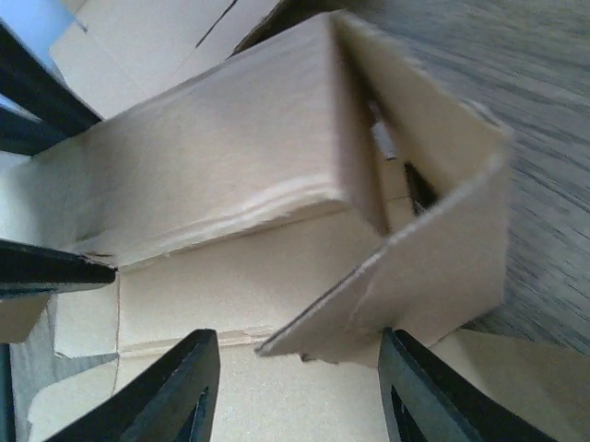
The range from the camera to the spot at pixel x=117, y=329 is 21.8 centimeters.
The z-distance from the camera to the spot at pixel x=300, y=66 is 7.8 centimeters.
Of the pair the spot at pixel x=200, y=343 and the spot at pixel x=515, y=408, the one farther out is the spot at pixel x=515, y=408.
